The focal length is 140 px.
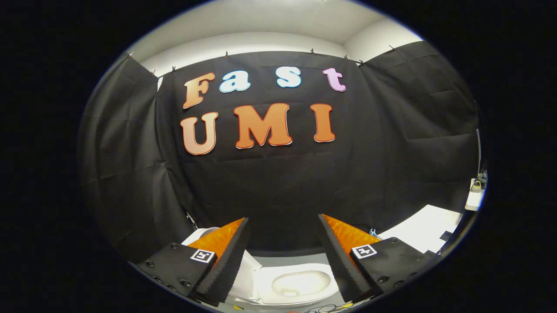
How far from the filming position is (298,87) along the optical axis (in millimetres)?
899

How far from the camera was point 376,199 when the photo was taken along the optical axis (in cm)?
96.1

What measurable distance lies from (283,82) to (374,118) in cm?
79.7

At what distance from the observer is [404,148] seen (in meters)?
0.808

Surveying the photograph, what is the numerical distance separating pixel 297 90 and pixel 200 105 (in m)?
0.730

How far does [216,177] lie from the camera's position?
2.949 feet

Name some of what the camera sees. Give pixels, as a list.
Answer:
- small white shelf [474,198]
- toilet lid [244,271]

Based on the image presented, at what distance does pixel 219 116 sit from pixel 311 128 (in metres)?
0.643

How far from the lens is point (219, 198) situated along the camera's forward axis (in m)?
0.928

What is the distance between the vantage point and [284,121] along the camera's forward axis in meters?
0.900

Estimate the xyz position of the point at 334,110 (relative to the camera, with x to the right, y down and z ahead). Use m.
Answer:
(0.387, -0.443, 0.942)

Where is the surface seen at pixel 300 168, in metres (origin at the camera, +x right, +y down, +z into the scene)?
(0.120, 0.047, 0.925)

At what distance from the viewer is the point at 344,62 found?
0.917 m

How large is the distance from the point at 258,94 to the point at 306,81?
1.252ft

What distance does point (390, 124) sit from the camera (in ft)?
2.905
